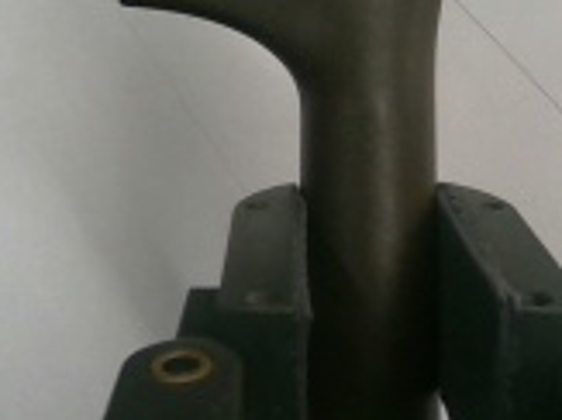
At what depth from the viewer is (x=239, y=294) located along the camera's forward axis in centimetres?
7.5

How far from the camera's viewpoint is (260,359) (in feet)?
0.24

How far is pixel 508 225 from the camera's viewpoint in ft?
0.29

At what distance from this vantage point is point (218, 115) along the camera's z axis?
0.21 m

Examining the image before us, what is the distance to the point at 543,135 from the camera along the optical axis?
8.38 inches

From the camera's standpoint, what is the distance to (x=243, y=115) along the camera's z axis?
0.21m

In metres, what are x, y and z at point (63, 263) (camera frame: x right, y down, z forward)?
(-0.055, 0.014, 0.191)

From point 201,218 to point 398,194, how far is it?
0.374 ft

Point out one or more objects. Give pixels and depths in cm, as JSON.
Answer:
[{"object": "comb", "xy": [370, 22], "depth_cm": 8.8}]

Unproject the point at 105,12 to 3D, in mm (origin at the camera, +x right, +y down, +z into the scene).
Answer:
(-53, -60, 228)

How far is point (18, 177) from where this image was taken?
0.20 metres

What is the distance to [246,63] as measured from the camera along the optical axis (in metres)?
0.22

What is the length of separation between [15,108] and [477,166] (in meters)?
0.13

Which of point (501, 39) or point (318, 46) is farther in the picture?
point (501, 39)

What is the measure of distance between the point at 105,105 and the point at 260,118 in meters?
0.04

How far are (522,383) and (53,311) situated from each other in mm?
139

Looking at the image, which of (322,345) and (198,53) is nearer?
(322,345)
